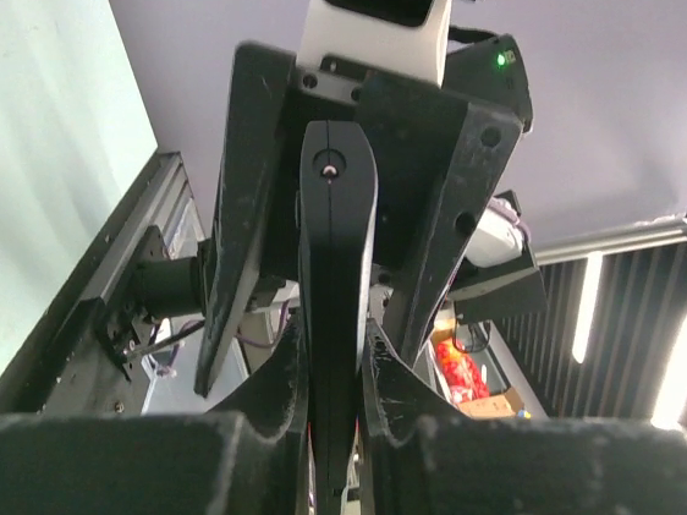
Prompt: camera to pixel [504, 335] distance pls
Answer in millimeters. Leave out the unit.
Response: 4796

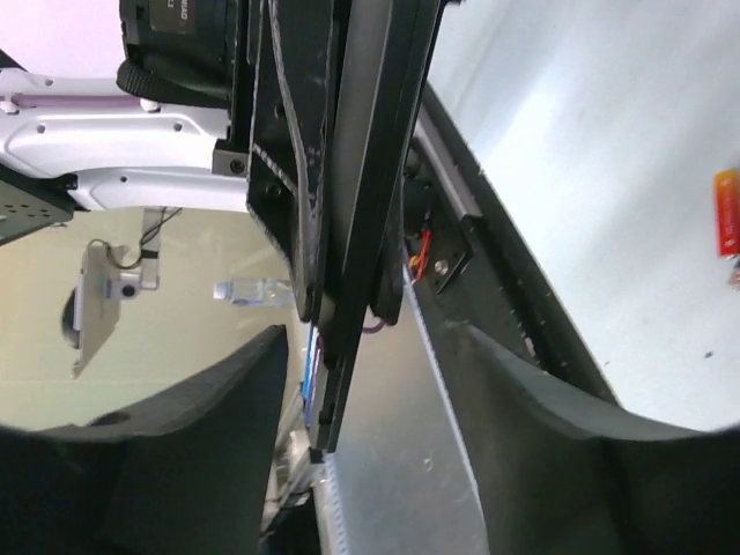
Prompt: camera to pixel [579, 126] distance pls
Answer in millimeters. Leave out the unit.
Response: 319

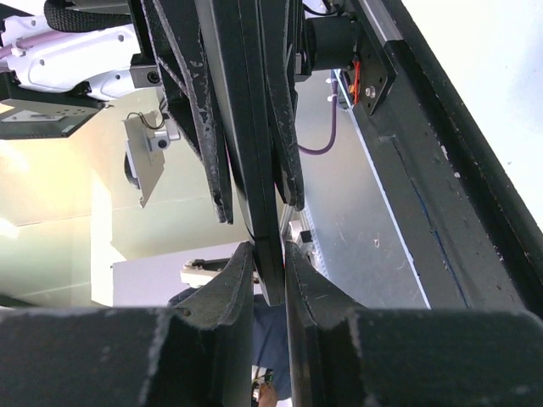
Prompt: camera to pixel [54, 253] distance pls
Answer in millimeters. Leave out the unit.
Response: 1861

